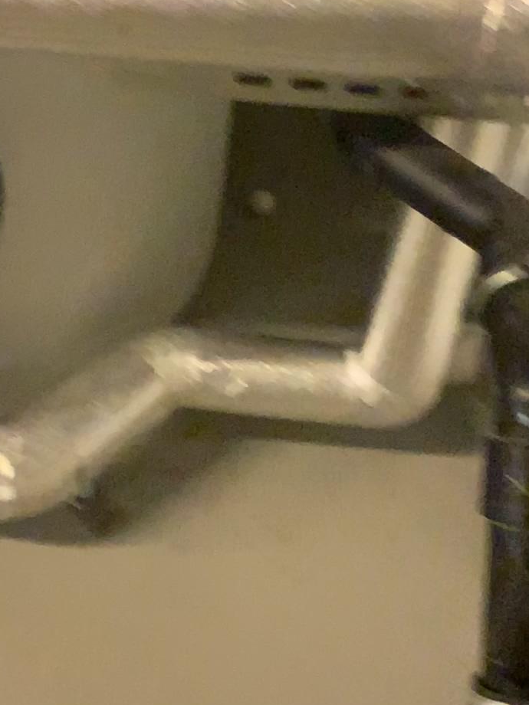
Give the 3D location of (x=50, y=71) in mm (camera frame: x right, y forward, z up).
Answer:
(-231, 1298, 305)

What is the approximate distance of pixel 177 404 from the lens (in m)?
1.53

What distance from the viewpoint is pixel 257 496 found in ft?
5.24

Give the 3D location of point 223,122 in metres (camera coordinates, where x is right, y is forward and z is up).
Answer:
(-0.06, 1.78, 0.34)

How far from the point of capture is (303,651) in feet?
4.76

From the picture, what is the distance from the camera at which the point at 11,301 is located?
151cm

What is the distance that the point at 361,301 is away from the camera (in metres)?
1.82

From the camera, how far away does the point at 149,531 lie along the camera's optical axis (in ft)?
5.05

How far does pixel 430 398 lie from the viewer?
1.67 meters

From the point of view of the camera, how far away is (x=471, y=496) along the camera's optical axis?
5.40ft

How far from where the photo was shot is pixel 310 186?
201 cm
